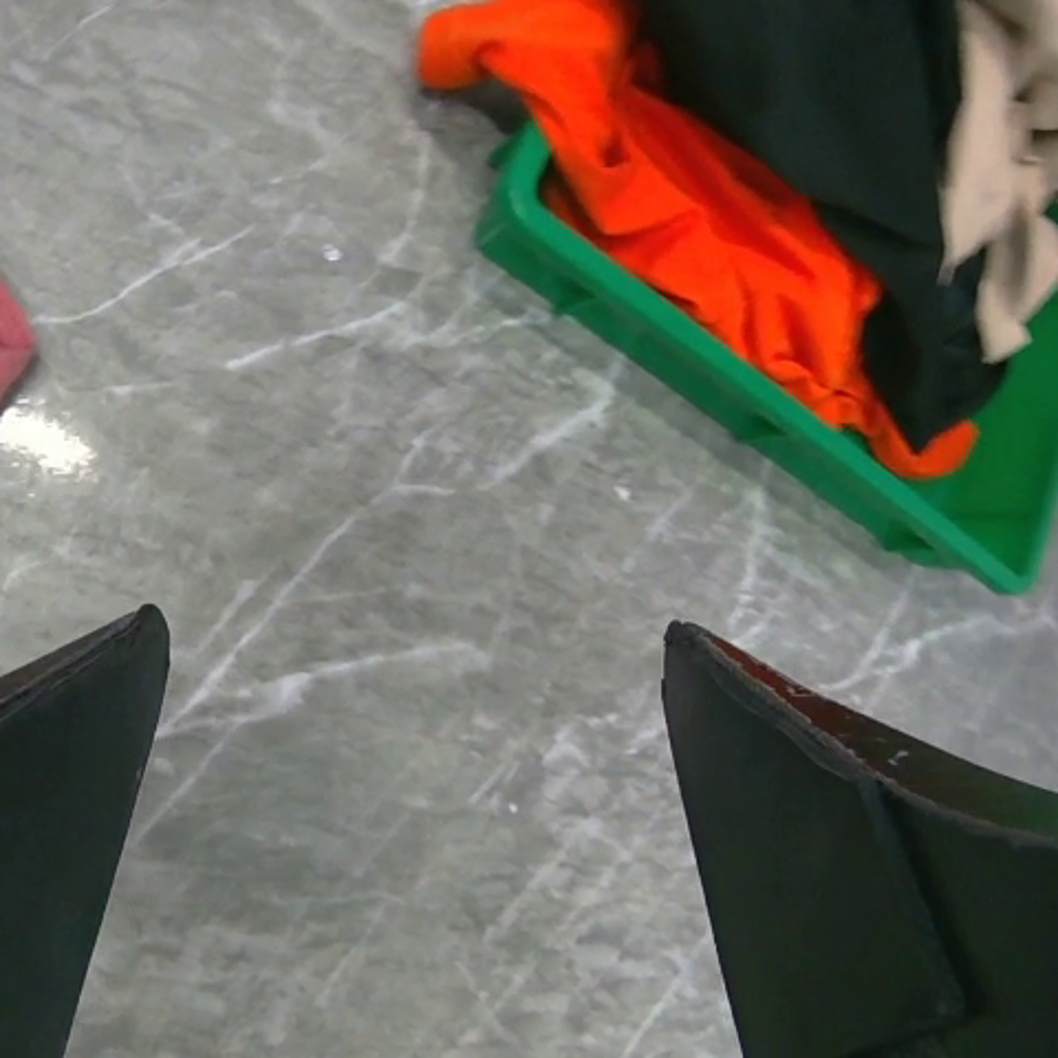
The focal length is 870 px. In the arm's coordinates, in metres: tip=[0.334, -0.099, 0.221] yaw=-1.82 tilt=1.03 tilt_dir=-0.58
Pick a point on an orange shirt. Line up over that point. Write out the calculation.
Orange shirt: pixel (693, 214)
Spot straight below the gripper: (176, 607)
Error right in the picture ≈ 0.193 m
Error up in the picture ≈ 0.168 m
Picture right, in the arm's axes = (cos(yaw), sin(yaw)) = (cos(-1.82), sin(-1.82)) = (-0.247, -0.969)
Picture up, in the arm's axes = (-sin(yaw), cos(yaw)) = (0.969, -0.247)
Move = error right · picture right + error up · picture up = 0.193 · (-0.247, -0.969) + 0.168 · (0.969, -0.247) = (0.115, -0.229) m
Goal = tip + move = (0.334, -0.099) + (0.115, -0.229) = (0.449, -0.328) m
Length of the move = √(0.115² + (-0.229)²) = 0.256 m
Already lined up (within 0.02 m)? 0.256 ≥ 0.02, so no
